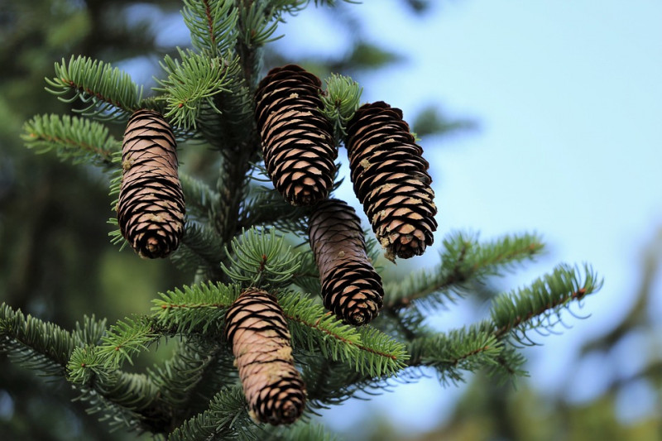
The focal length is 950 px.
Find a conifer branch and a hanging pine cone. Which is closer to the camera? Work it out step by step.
Conifer branch: pixel (460, 269), depth ≈ 80.0 cm
Hanging pine cone: pixel (391, 180), depth ≈ 62.8 cm
Compare the depths: 62.8 < 80.0
Closer to the camera: hanging pine cone
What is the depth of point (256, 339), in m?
0.583
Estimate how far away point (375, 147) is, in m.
0.643
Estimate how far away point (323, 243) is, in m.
0.649
